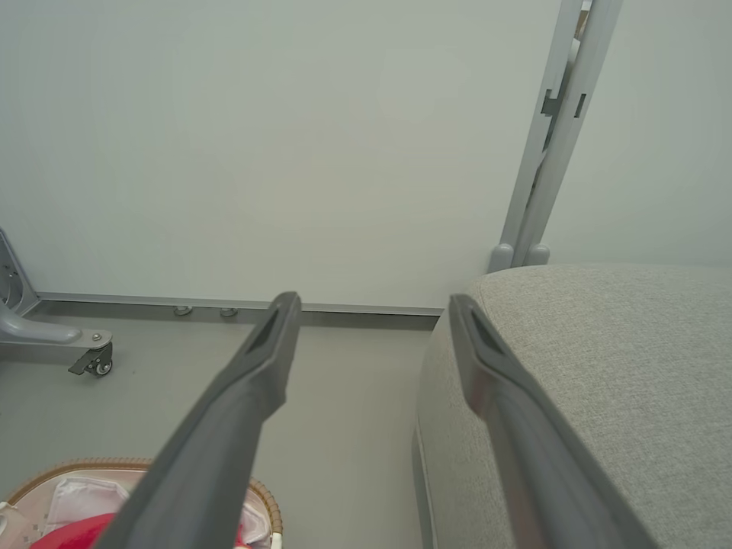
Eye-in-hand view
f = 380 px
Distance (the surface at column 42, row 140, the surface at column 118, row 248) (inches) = 8.5
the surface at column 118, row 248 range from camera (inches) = 27.8
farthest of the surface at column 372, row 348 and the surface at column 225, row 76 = surface at column 372, row 348
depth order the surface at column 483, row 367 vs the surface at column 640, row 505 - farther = surface at column 640, row 505
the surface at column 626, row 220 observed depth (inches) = 26.9
